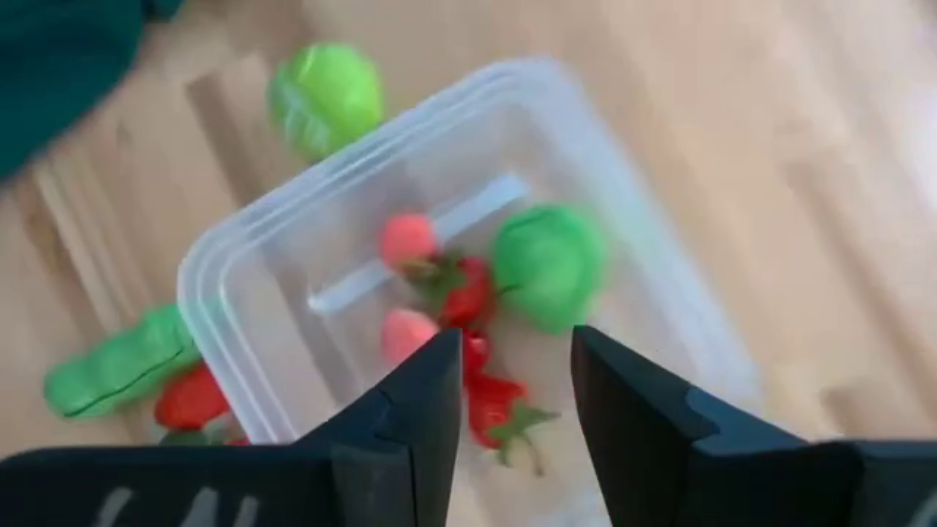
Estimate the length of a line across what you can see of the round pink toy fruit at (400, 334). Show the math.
Physical span ≈ 2.4 cm
Opposite edges: (384, 351), (421, 314)
Span in pixels = √((421 - 384)² + (351 - 314)²) = 52 px
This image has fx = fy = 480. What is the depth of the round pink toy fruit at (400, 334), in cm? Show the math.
Depth = focal length × physical span / span in pixels = 480 × 2.4 / 52 = 22.2 cm
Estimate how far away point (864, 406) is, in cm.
23.8
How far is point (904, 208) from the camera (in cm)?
24.4
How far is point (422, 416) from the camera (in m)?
0.066
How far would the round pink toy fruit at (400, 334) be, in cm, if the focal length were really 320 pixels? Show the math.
Depth = focal length × physical span / span in pixels = 320 × 2.4 / 52 = 14.8 cm
